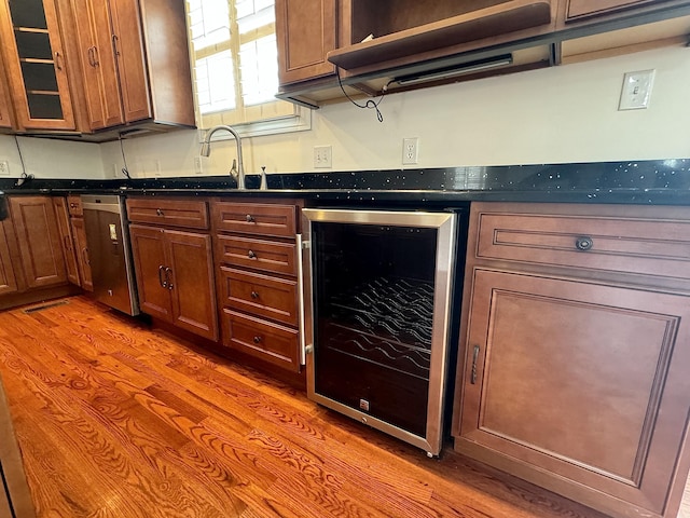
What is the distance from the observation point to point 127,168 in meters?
2.92

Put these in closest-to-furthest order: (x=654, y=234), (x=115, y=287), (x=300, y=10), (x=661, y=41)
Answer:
(x=654, y=234) < (x=661, y=41) < (x=300, y=10) < (x=115, y=287)

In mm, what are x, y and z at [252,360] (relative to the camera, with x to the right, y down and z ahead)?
(-477, 527, 1664)

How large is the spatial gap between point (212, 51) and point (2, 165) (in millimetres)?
2096

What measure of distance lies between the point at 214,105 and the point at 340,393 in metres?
2.02

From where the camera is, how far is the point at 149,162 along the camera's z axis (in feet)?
8.86

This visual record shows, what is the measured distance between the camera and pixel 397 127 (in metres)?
1.54

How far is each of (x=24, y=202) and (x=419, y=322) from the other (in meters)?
3.09

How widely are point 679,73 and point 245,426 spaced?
1.92 meters

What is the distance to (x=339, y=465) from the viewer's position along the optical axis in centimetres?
109

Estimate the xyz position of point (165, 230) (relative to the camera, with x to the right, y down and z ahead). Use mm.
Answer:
(-998, -159, 1787)

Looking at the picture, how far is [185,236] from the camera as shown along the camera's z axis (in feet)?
5.52

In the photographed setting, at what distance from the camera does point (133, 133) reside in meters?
2.62

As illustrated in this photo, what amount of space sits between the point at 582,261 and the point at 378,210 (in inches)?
22.1

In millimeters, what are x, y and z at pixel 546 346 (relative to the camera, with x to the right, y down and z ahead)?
(549, 240, 878)

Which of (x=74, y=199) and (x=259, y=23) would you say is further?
(x=74, y=199)

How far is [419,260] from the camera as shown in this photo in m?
1.04

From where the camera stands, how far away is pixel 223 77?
2.09m

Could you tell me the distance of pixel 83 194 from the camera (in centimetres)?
224

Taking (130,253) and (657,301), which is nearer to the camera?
(657,301)

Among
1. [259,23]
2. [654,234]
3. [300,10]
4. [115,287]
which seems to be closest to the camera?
[654,234]

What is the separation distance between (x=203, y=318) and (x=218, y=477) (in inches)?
33.8
